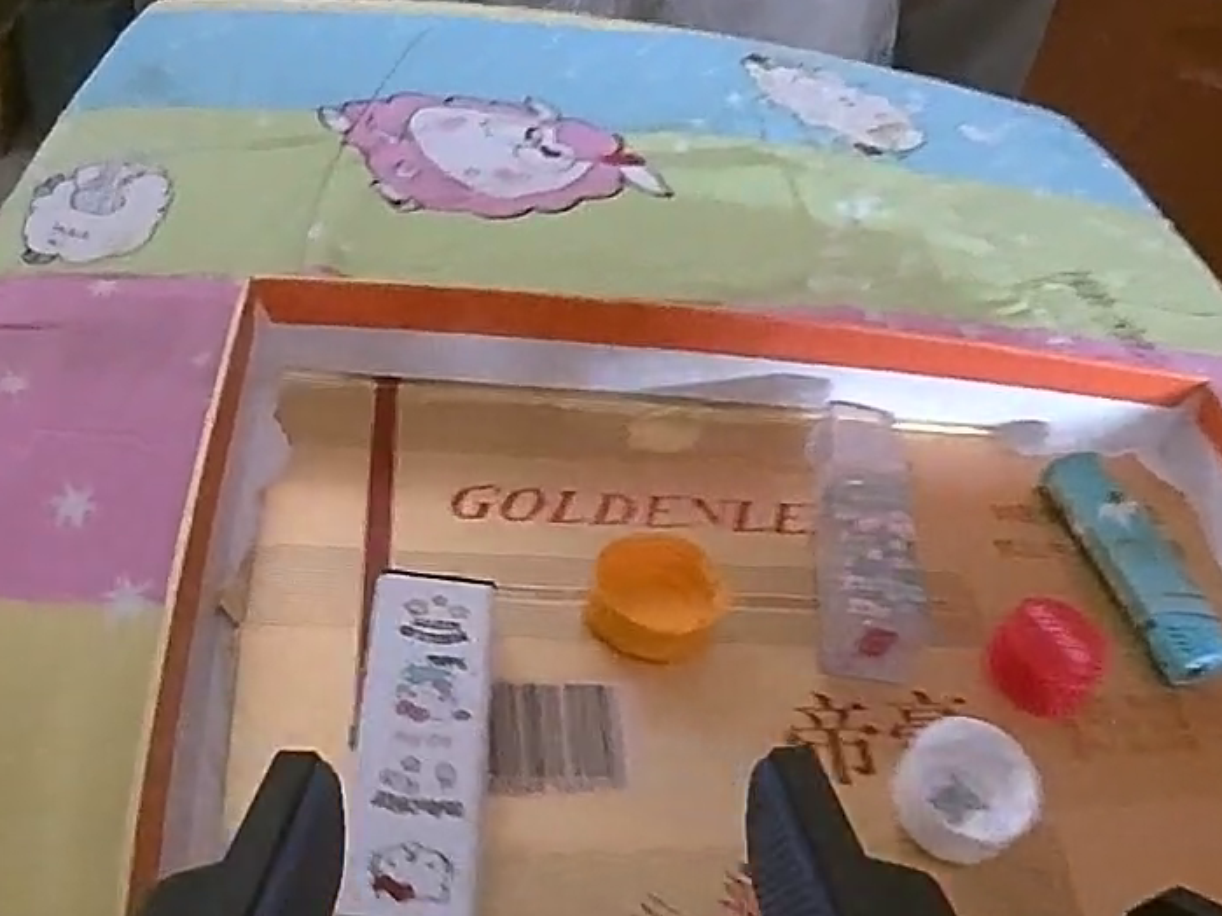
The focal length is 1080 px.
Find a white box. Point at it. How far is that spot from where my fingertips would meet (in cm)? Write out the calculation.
Where the fingertips would meet: at (551, 780), depth ≈ 13.1 cm
White box: at (432, 630), depth ≈ 21.2 cm
Forward = object depth - fingertip depth = 21.2 - 13.1 = 8.1 cm
Right of the fingertips ≈ -2.4 cm
Down from the fingertips ≈ -0.9 cm
Total distance = √(forward² + right² + down²) = √(8.1² + (-2.4)² + (-0.9)²) = 8.5 cm
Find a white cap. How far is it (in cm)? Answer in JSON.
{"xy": [965, 787], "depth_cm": 20.5}
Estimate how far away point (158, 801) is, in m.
0.17
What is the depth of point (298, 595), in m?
0.23
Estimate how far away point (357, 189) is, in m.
0.36
